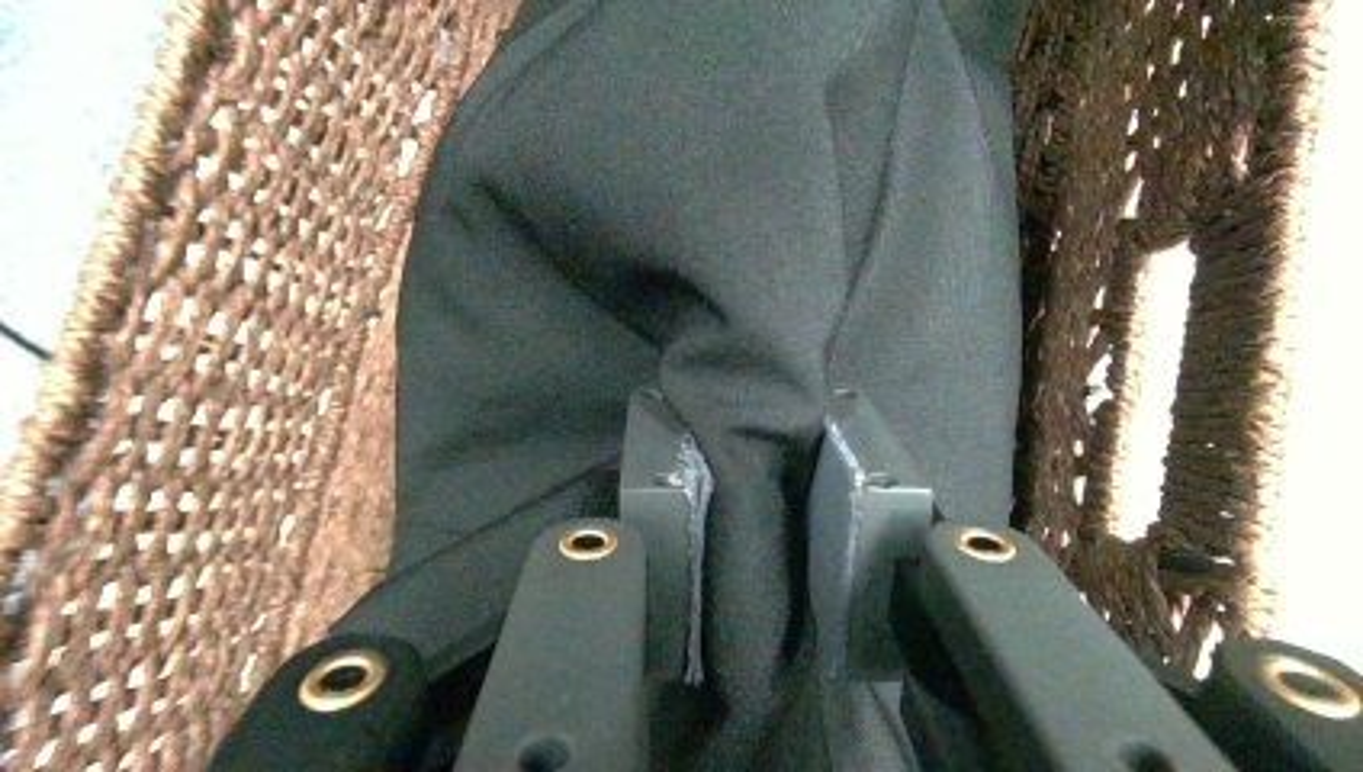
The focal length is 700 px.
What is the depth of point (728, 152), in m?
0.090
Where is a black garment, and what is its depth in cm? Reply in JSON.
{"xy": [718, 213], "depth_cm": 8.9}
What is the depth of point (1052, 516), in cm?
20.3
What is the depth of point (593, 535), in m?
0.072
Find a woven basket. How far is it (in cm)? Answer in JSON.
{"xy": [197, 493], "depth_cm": 20.8}
